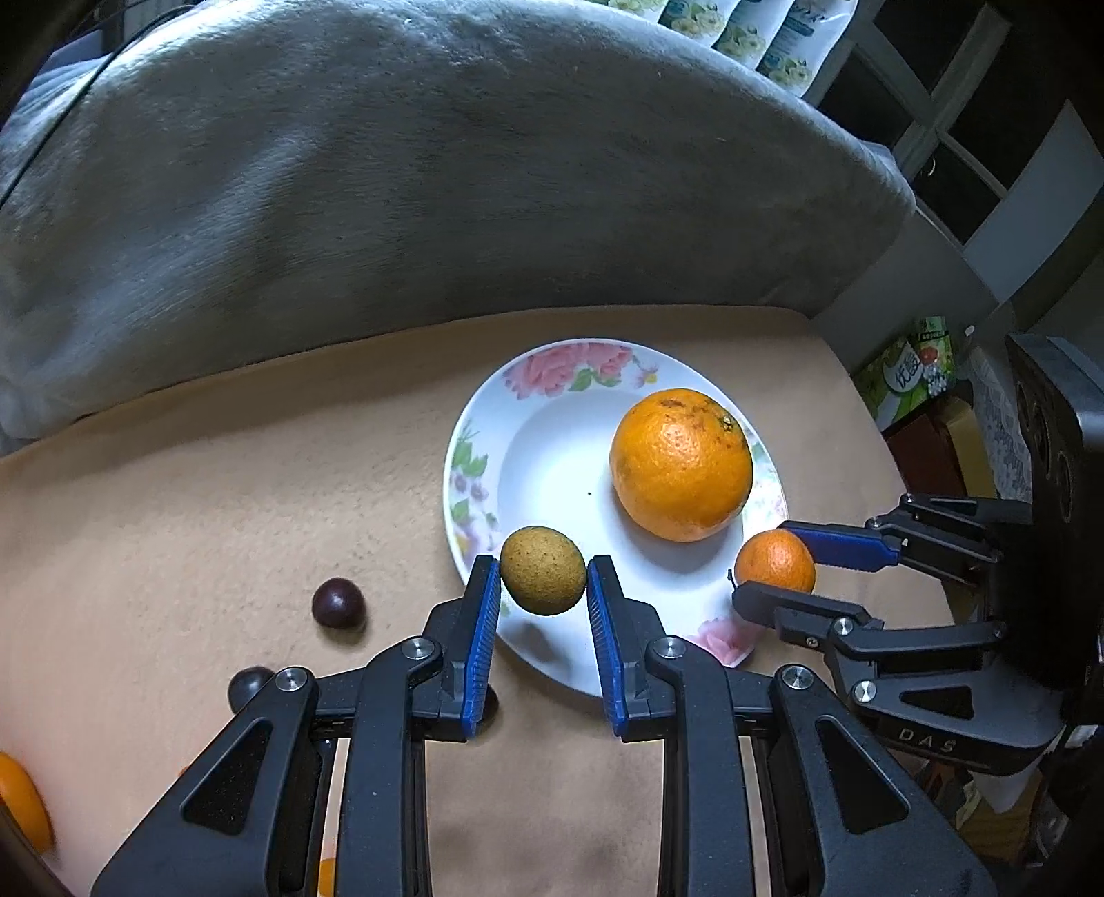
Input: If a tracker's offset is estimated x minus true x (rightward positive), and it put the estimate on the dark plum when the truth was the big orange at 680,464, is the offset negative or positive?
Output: negative
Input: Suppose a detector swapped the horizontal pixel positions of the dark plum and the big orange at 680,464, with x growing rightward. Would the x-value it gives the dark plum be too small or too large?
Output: too large
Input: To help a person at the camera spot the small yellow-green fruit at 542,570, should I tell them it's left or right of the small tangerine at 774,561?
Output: left
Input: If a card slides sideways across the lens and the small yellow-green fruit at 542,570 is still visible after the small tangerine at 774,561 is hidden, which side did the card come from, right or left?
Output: right
